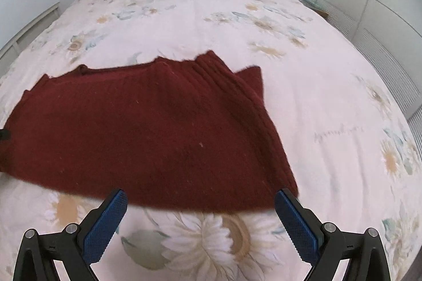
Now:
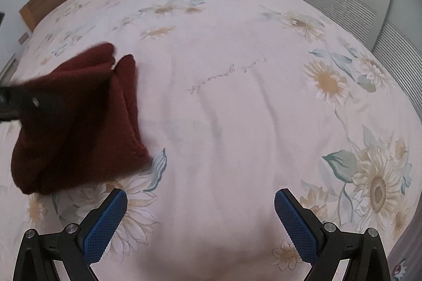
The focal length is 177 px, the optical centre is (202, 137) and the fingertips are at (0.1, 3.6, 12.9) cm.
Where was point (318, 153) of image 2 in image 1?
[380, 217]
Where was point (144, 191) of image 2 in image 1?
[273, 233]
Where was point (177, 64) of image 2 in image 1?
[301, 102]
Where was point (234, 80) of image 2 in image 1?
[344, 141]
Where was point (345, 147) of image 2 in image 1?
[392, 216]
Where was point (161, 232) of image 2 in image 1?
[280, 273]
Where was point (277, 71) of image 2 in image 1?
[368, 143]
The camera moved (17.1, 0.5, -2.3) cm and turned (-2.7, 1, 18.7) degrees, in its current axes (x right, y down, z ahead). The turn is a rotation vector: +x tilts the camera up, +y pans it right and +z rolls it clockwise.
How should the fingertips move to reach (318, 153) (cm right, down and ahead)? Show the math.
Same point in image 1: (380, 217)
Lens distortion: too large to triangulate
Estimated depth: about 17.8 cm
Right of the camera: about 13.8 cm
Down from the camera: about 1.9 cm
From the fingertips = (right, down, depth) - fingertips = (13.8, 1.9, 17.8) - (0.1, 3.6, 12.9) = (13.7, -1.7, 4.9) cm
Would the fingertips close on that exact spot? no
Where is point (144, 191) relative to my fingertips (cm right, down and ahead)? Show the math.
Same point in image 1: (273, 233)
Lens distortion: too large to triangulate
Estimated depth: about 19.1 cm
Right of the camera: about -6.8 cm
Down from the camera: about 6.3 cm
From the fingertips = (right, down, depth) - fingertips = (-6.8, 6.3, 19.1) - (0.1, 3.6, 12.9) = (-6.9, 2.7, 6.2) cm
Would the fingertips close on that exact spot? no
